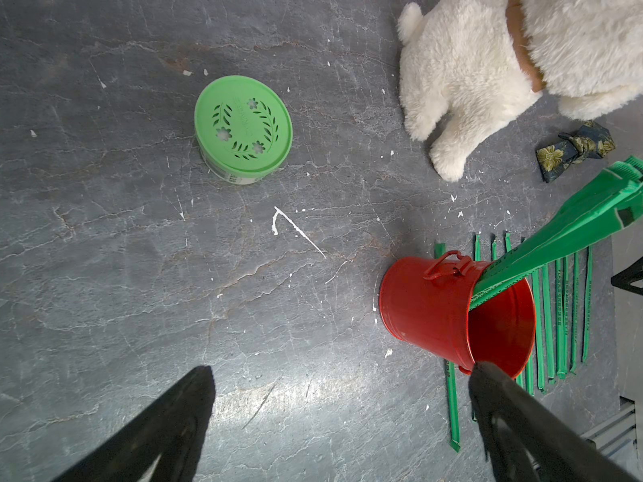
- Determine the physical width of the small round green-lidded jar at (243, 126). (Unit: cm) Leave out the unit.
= 7.0
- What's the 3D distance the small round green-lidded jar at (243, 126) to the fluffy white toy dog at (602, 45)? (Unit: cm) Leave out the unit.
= 27.7
